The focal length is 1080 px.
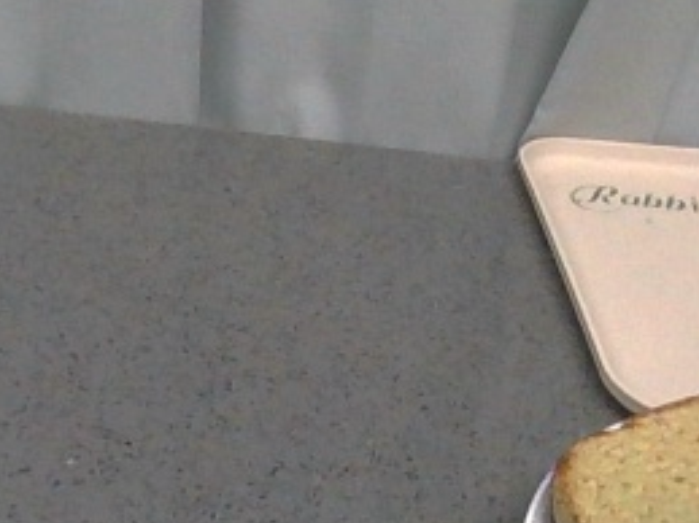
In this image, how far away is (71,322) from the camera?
0.490m

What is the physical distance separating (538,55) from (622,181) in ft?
0.308

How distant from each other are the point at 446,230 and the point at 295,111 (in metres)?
0.133

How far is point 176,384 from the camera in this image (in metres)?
0.465

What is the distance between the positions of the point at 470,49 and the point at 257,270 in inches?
8.06

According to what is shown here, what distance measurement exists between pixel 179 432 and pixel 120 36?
31.0 centimetres

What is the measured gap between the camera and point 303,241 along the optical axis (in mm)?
588

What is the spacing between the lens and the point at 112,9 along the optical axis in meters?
0.645

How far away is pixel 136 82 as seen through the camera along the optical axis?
671 millimetres

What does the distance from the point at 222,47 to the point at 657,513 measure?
41.9 centimetres

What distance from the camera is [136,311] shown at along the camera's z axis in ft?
1.665

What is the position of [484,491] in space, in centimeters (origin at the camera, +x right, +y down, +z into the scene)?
(5.2, 9.2, 43.8)

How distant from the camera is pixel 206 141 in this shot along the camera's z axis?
677 mm

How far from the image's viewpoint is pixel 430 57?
0.664 meters

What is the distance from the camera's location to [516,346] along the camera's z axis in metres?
0.532

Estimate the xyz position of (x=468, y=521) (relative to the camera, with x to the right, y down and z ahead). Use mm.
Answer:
(44, 100, 421)

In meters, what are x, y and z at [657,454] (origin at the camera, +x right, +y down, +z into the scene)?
(0.100, 0.064, 0.372)

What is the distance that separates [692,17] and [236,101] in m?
0.272
